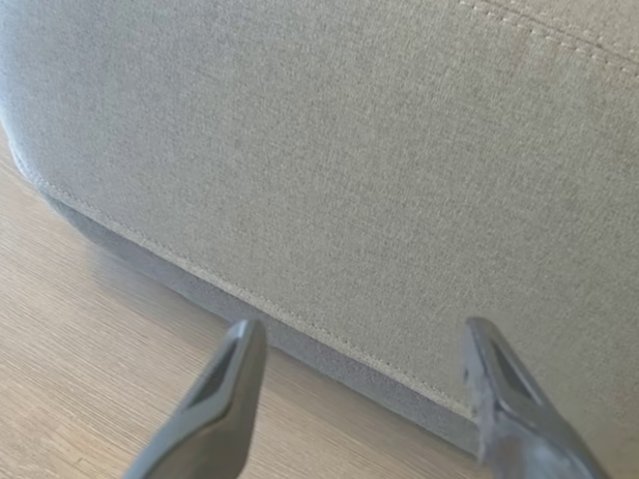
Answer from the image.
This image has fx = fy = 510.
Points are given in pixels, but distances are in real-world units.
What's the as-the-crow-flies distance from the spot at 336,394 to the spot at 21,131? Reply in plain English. Just about 322 mm.
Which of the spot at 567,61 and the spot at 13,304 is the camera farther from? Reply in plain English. It would be the spot at 13,304.
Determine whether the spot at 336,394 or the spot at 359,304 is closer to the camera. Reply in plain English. Closer: the spot at 359,304
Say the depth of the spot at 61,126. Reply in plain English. I'd say 368 mm.
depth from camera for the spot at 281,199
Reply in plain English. Approximately 299 mm.
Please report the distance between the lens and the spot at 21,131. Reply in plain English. Close to 400 mm.
